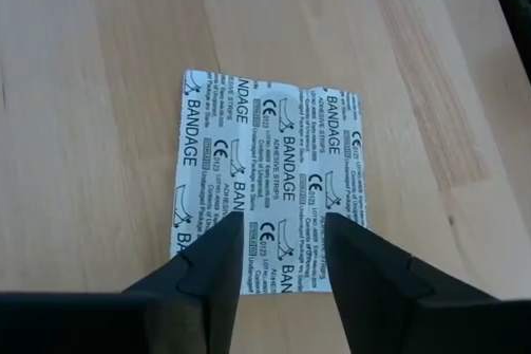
Tell me the gap between the fingertips and the square silvery-white foil sachet @ column 269, row 180. Reply in plain English.
Answer:
Something like 3.8 centimeters.
